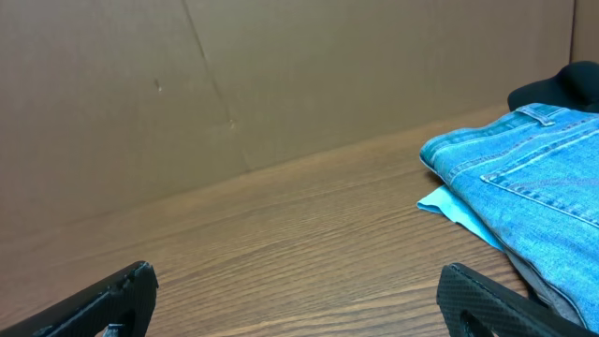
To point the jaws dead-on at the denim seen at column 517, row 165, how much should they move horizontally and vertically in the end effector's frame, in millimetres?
238 mm right, 63 mm down
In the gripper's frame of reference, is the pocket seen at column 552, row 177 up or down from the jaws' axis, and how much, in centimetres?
6.0 cm down
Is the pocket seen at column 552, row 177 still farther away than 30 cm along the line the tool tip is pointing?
no
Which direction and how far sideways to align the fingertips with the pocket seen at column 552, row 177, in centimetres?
25.0 cm right
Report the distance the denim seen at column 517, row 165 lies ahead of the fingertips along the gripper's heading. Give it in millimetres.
229 mm
